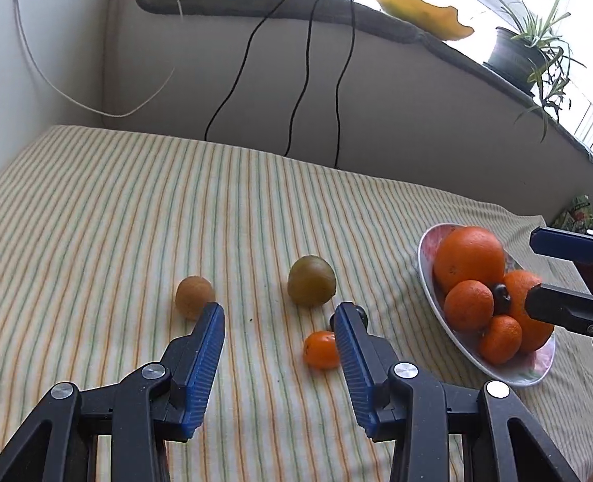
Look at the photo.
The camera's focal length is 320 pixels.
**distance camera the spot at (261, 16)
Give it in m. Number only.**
0.353

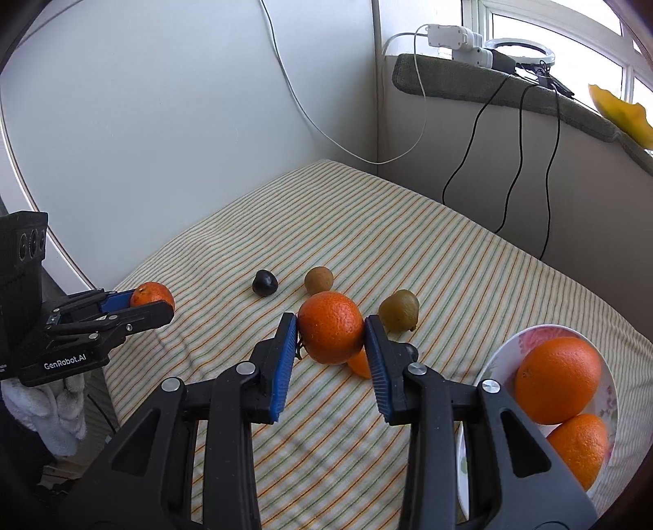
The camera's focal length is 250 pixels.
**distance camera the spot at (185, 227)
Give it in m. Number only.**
0.329

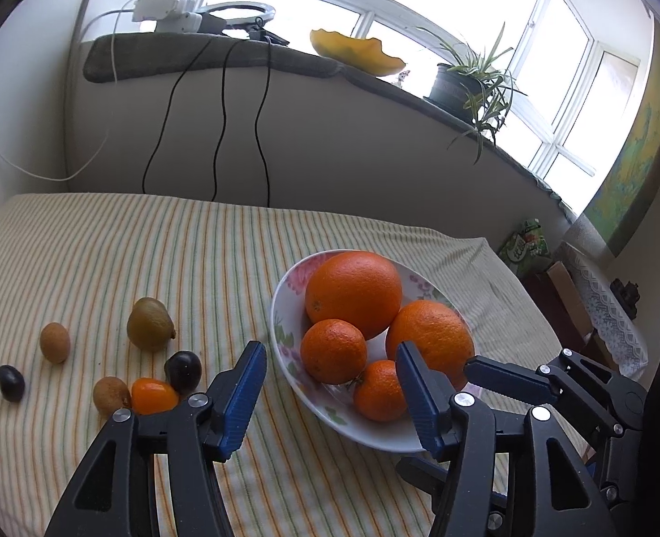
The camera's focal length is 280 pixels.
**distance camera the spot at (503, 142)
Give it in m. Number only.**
1.405

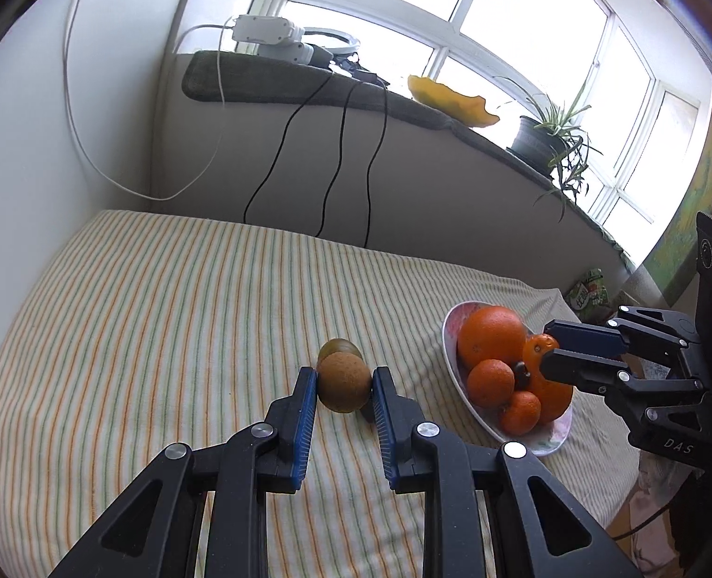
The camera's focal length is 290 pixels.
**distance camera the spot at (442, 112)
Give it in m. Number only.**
0.408

